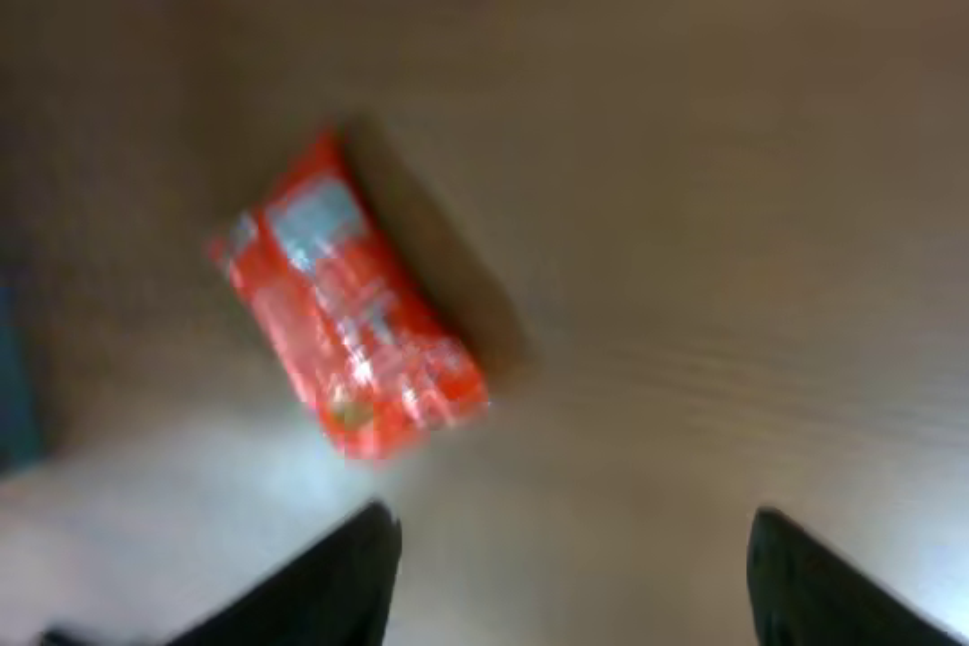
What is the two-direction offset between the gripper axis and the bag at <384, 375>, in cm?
You'd move 9.6 centimetres left and 7.9 centimetres down.
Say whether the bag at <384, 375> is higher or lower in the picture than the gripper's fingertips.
The bag at <384, 375> is higher in the picture.
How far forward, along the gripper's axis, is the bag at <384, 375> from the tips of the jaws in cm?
18.8 centimetres or so.
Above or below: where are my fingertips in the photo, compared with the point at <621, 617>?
The fingertips appear above the point at <621, 617> in the photo.
